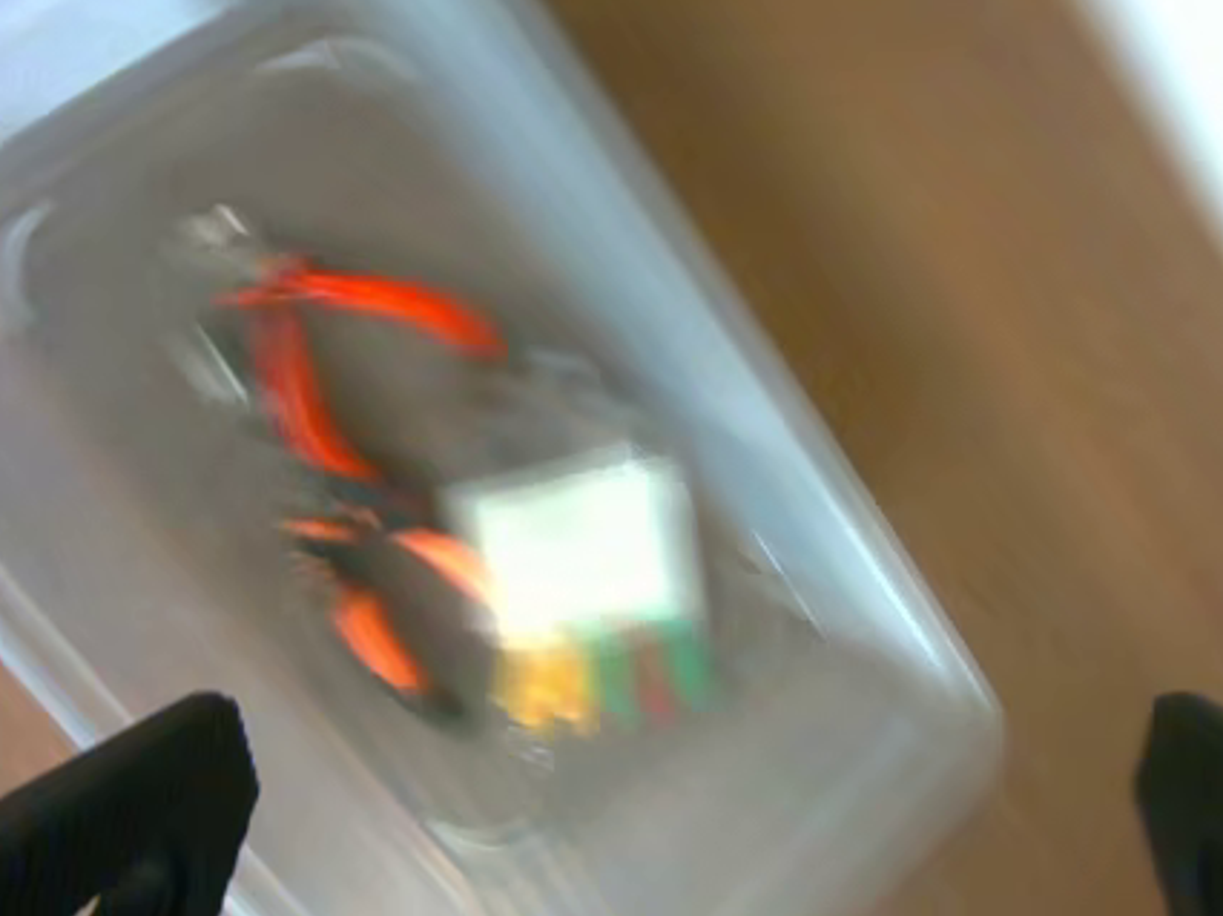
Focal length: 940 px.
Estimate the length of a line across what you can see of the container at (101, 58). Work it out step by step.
True size ~ 27.0 cm
Opposite edges: (13, 669), (673, 205)
Size in pixels = sqrt((673 - 13)**2 + (669 - 205)**2) = 807 px
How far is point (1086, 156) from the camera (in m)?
0.394
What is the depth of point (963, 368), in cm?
37.9
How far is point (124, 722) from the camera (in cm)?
30.4
